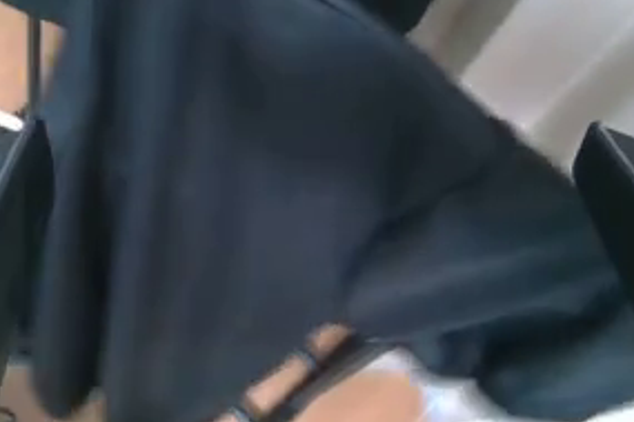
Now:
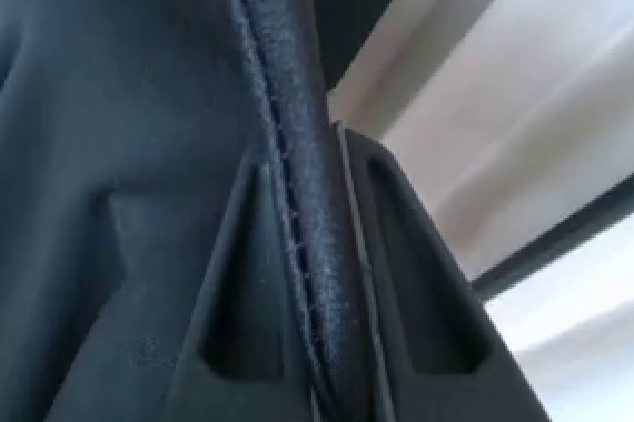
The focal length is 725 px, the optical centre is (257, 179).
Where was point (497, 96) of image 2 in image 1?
[581, 20]
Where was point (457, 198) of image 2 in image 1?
[542, 126]
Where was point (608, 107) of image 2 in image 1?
out of view
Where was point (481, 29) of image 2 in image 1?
out of view
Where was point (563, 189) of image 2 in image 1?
out of view
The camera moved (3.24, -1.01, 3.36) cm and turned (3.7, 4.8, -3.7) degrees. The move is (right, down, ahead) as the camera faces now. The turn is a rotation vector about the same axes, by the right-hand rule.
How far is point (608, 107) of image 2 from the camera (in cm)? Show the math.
In image 1: out of view, so can't triangulate
Depth ≈ 64.4 cm
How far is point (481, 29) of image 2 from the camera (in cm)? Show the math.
In image 1: out of view, so can't triangulate
Depth ≈ 70.2 cm
